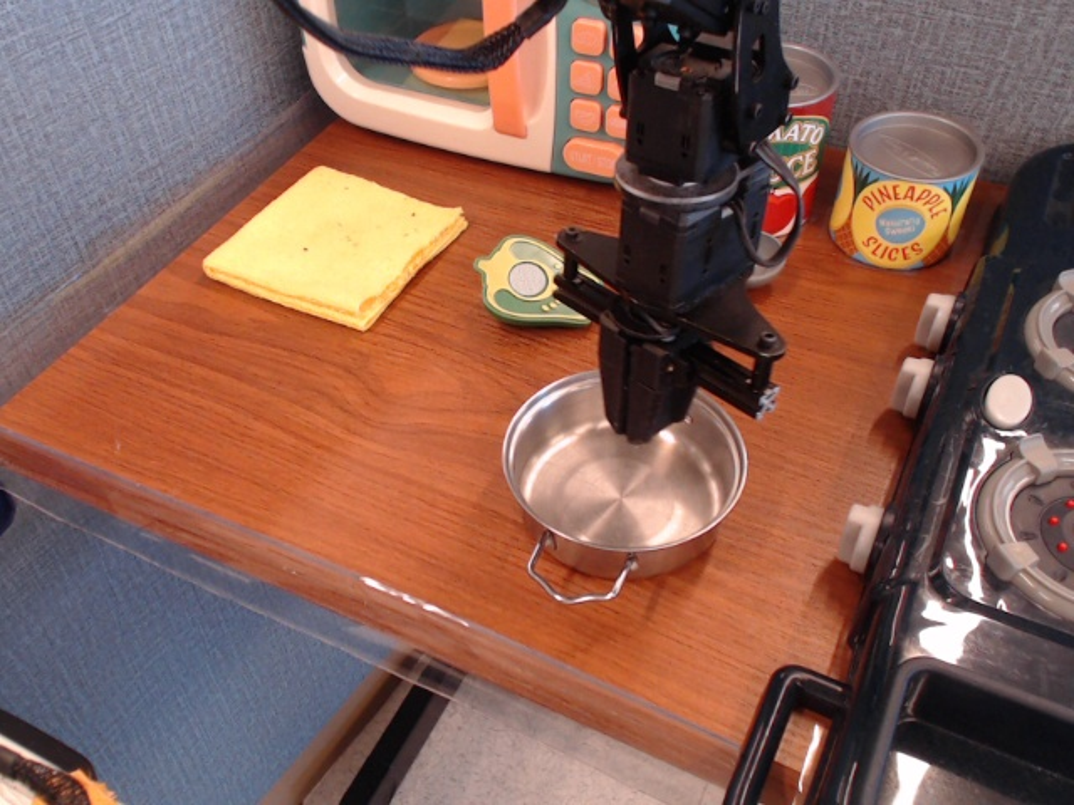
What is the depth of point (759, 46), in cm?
30.0
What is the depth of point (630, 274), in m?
0.356
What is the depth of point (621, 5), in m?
0.303
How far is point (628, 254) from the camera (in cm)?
35.3
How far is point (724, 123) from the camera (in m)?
0.315
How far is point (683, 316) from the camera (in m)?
0.346
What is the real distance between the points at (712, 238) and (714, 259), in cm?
0.9
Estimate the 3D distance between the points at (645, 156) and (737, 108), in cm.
3.5
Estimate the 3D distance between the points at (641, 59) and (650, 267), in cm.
6.8
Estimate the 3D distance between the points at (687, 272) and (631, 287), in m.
0.024
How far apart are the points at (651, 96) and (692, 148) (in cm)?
2.0
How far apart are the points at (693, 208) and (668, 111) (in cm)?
3.1
